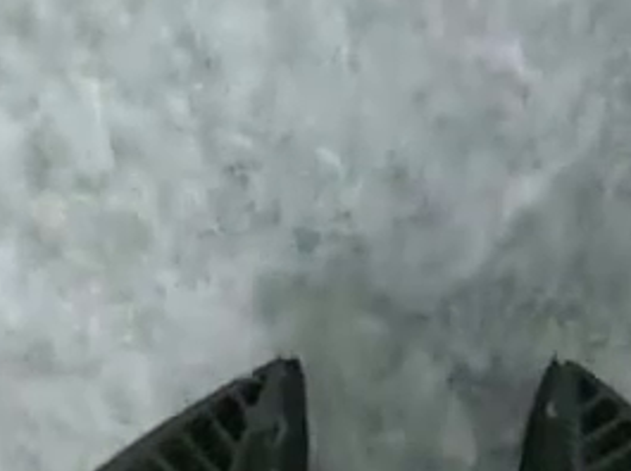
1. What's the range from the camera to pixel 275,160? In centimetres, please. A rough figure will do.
13 cm from the camera.
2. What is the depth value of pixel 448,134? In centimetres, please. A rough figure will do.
Pixel 448,134 sits about 13 cm away.
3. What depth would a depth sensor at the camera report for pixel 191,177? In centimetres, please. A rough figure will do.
It's 13 cm away.
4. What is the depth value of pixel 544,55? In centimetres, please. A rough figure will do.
Roughly 13 cm from the viewpoint.
